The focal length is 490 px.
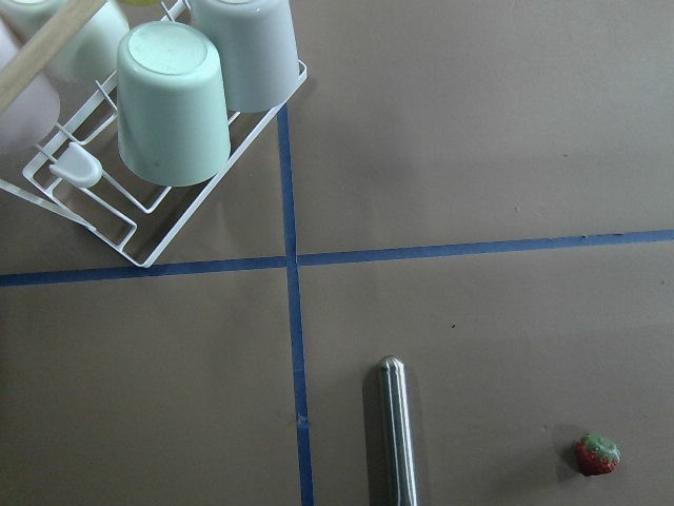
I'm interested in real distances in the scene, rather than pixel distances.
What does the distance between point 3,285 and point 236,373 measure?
8.19 inches

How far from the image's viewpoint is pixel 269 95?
343 millimetres

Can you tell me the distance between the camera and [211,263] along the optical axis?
0.421m

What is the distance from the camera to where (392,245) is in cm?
43.3

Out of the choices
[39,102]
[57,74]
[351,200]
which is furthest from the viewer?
[351,200]

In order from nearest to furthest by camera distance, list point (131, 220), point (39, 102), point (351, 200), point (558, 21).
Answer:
point (39, 102), point (131, 220), point (351, 200), point (558, 21)

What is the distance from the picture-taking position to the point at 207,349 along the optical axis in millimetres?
411

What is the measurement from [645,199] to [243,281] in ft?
1.228

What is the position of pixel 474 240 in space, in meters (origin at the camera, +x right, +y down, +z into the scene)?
(0.122, -0.013, 0.438)

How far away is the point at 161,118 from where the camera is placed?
0.293m

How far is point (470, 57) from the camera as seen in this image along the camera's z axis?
1.515 feet

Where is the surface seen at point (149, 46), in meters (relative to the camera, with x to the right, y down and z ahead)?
(-0.108, -0.119, 0.280)

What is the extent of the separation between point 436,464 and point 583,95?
0.364 m

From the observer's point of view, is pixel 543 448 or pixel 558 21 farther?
pixel 558 21

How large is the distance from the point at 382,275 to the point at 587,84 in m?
0.270

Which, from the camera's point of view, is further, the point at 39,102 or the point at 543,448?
the point at 543,448

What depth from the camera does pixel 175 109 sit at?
289 mm

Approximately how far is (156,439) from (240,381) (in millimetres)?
81

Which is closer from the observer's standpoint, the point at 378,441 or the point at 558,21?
the point at 378,441

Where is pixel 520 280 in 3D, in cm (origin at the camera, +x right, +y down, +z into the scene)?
(16.3, 2.2, 43.6)

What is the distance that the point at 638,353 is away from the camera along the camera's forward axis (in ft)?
1.420

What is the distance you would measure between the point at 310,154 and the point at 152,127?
0.547 feet

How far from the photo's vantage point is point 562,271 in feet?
1.440
